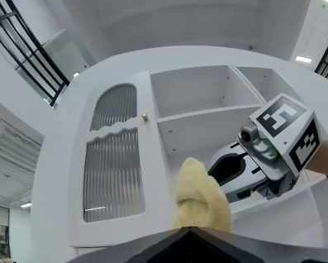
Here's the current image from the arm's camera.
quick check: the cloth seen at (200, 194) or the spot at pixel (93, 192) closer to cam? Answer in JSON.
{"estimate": "cloth seen at (200, 194)"}
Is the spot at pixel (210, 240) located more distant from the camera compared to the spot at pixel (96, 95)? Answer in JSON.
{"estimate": false}
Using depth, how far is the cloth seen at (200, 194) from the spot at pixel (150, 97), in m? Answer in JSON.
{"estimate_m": 0.394}
